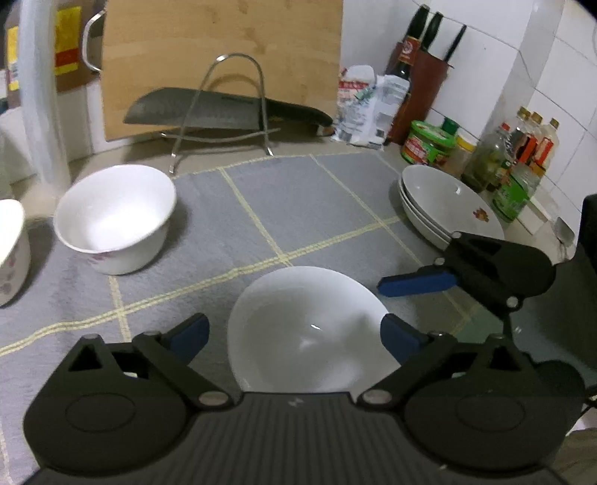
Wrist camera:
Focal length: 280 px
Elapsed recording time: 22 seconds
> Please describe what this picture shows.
The picture shows black robotic grippers above a kitchen counter holding white bowls, a stack of plates, a large knife on a metal rack, a cutting board and various bottles.
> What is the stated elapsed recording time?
22 seconds
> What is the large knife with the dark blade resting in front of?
The knife is resting in front of a wooden cutting board.
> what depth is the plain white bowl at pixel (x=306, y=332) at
19.2 cm
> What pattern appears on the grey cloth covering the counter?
Crossing yellow lines forming large checks
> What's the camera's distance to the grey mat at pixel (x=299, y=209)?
31.6 cm
